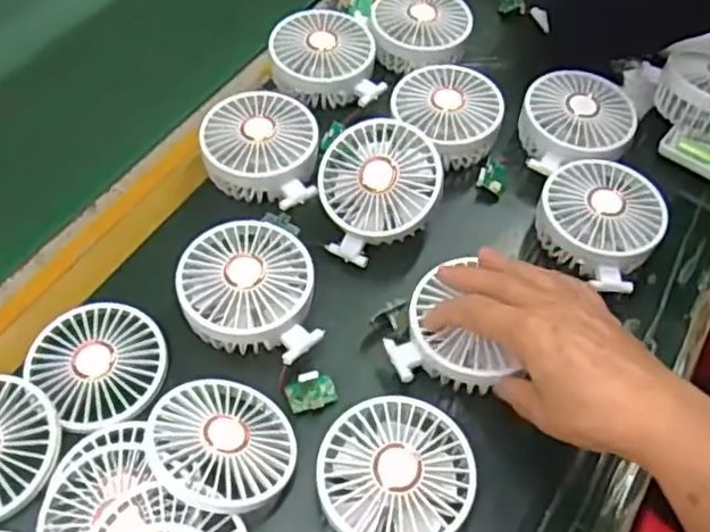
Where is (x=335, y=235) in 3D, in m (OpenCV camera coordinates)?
(-0.014, -0.022, 0.529)

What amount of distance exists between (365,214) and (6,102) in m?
0.338

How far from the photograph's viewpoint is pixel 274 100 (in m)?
0.555

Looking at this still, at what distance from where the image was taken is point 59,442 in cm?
43.5

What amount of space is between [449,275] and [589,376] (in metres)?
0.136

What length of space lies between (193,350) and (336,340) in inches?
3.76

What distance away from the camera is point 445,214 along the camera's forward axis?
1.847 ft

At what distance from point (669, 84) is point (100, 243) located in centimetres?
45.9

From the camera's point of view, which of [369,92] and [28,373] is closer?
[28,373]

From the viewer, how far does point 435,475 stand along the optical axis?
0.427m

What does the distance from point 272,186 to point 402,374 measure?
17.2 cm

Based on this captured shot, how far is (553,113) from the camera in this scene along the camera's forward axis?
564mm

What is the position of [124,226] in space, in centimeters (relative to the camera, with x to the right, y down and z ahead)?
(-17.1, -2.9, 53.9)

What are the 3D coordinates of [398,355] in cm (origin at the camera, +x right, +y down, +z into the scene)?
(2.8, 5.7, 46.3)

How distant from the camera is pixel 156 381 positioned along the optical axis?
1.520 feet

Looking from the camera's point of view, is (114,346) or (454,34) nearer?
(114,346)

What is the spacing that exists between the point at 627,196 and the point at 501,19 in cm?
24.7

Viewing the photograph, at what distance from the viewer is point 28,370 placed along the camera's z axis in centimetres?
46.3

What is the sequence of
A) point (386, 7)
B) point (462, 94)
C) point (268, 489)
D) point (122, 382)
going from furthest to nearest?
point (386, 7)
point (462, 94)
point (122, 382)
point (268, 489)

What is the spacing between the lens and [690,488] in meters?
0.332

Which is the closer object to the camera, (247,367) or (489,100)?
(247,367)

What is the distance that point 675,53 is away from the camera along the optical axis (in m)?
0.599

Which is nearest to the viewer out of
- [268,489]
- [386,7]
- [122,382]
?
[268,489]
